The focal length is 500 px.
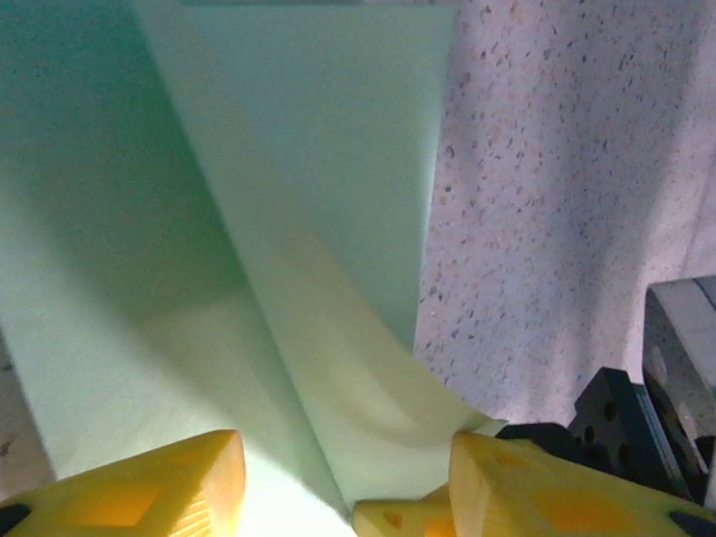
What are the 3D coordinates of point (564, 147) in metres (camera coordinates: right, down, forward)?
(0.077, -0.045, 0.188)

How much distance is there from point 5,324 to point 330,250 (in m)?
0.066

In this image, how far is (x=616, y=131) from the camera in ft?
0.714

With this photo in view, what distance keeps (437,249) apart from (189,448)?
93 mm

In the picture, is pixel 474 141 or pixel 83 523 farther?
pixel 474 141

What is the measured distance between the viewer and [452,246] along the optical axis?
0.155 metres

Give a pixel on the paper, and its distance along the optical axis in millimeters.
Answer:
(314, 137), 105 millimeters

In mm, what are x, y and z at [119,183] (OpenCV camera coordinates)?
(-39, -14, 79)

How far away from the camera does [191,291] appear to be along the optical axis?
9.5 centimetres

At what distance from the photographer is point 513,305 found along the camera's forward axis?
0.200m

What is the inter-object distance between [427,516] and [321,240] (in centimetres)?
9.1

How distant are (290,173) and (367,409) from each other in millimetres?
65

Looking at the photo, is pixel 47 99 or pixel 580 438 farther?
pixel 580 438

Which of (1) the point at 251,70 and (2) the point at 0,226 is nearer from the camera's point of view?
(2) the point at 0,226

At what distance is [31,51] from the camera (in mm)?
66

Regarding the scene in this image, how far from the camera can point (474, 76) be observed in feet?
0.447

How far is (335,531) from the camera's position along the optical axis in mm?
159

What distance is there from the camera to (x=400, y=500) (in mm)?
151
